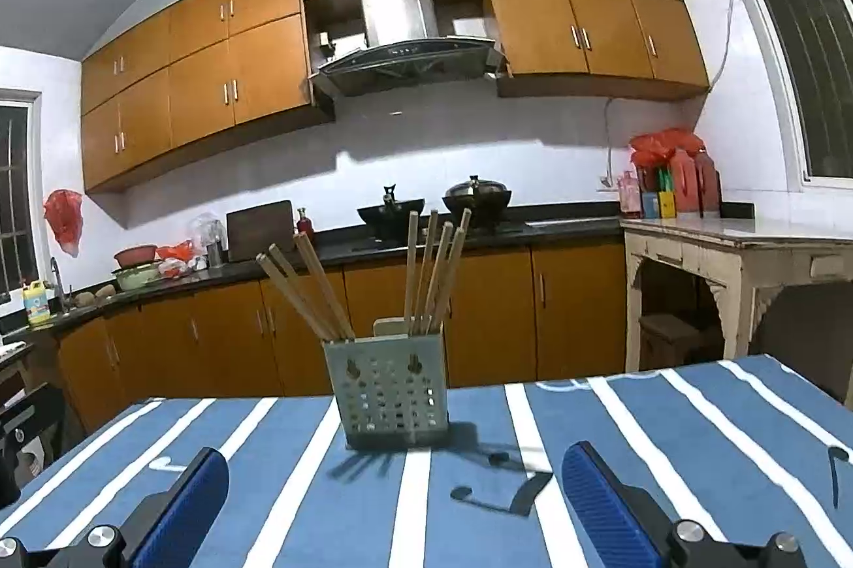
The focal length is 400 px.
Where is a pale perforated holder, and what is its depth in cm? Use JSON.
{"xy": [388, 381], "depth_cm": 44.3}
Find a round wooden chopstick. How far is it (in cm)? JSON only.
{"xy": [268, 266], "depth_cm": 38.0}
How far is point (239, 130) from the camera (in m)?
1.759
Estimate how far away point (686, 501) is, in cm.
28.1
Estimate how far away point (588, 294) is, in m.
1.502
